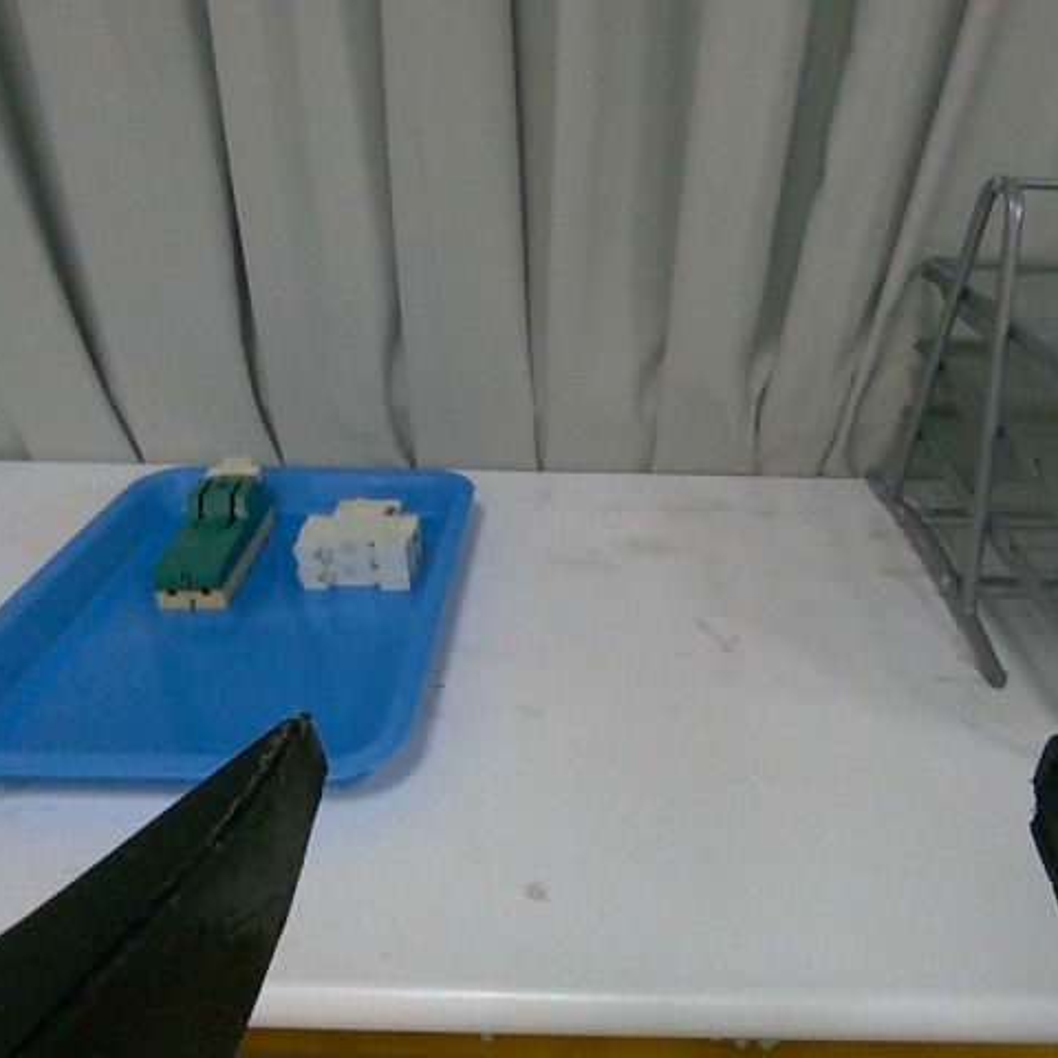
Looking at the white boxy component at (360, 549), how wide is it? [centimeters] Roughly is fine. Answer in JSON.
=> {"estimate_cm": 8}
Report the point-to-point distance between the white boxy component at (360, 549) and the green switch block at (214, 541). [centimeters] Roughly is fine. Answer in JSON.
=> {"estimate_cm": 11}
